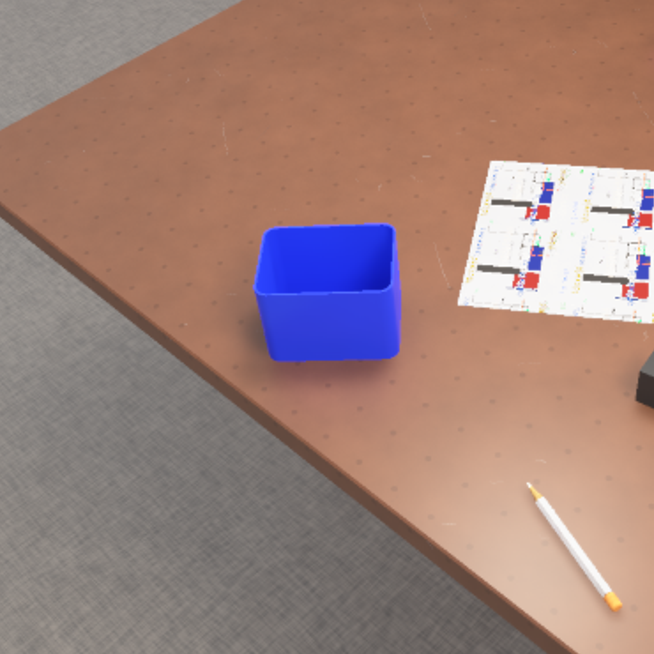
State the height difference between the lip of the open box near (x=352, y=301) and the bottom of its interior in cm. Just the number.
8
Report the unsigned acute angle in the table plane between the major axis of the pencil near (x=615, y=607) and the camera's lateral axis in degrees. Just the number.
67
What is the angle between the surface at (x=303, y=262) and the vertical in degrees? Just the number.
0
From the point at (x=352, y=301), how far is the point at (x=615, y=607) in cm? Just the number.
31
